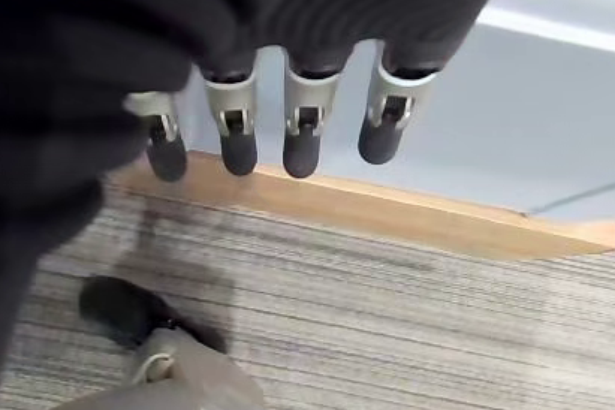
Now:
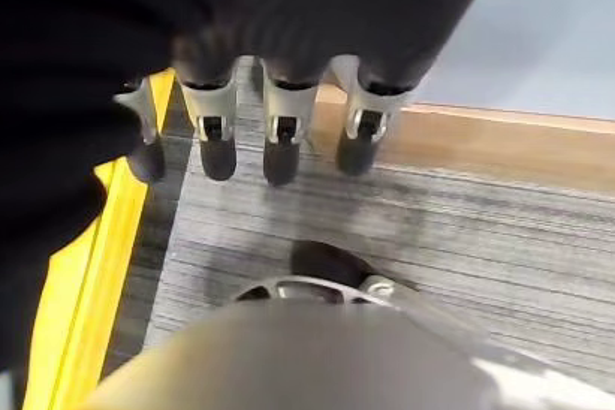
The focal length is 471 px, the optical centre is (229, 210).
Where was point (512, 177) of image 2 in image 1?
[299, 217]
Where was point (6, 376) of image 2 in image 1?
on the gripper
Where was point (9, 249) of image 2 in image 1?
on the gripper
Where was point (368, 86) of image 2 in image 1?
on the gripper
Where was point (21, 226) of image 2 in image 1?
on the gripper
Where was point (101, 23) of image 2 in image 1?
on the gripper
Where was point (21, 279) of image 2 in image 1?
on the gripper
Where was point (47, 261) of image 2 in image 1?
on the gripper
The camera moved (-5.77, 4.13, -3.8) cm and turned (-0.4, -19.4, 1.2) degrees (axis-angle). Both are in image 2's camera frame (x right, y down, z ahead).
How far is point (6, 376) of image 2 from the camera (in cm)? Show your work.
Match in image 1: it moves with the camera, so can't triangulate
Depth: about 7.4 cm
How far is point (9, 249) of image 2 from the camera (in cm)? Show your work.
Match in image 1: it moves with the camera, so can't triangulate
Depth: about 6.3 cm
